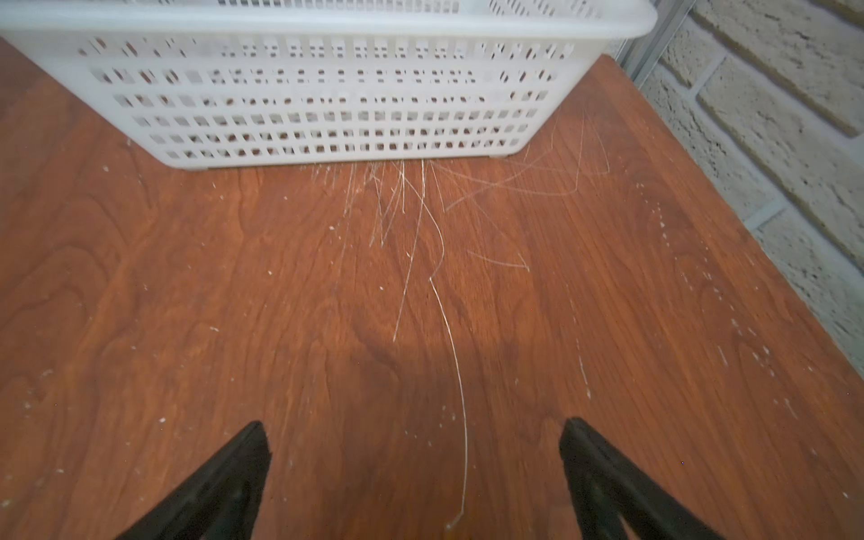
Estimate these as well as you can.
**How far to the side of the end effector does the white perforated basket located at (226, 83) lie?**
95 millimeters to the left

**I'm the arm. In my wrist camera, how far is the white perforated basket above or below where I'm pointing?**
95 millimeters up

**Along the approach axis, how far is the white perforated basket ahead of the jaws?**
118 millimeters

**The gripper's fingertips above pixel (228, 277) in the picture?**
no

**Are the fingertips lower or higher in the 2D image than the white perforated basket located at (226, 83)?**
lower

